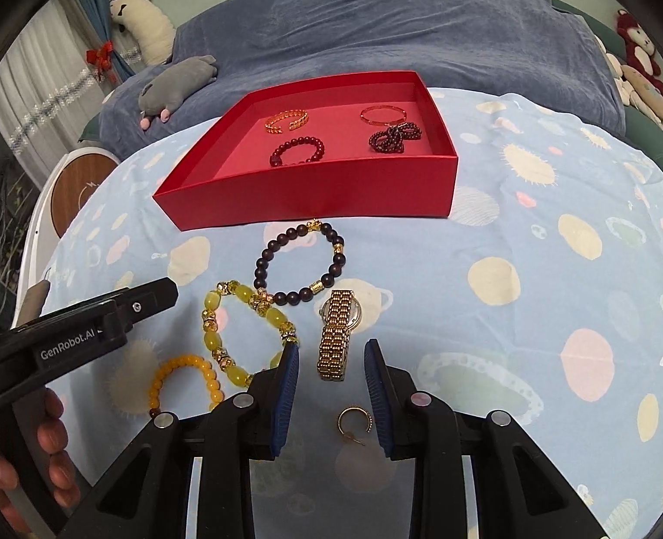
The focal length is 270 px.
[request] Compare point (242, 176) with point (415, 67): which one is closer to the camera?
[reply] point (242, 176)
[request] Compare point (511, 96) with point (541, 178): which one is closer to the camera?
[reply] point (541, 178)
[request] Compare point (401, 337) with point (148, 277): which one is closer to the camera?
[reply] point (401, 337)
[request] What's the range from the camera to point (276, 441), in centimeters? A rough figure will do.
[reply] 6
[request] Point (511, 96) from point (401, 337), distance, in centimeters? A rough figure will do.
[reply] 42
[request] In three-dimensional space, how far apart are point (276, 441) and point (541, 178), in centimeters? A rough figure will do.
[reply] 28
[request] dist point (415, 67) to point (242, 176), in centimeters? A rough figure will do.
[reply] 78
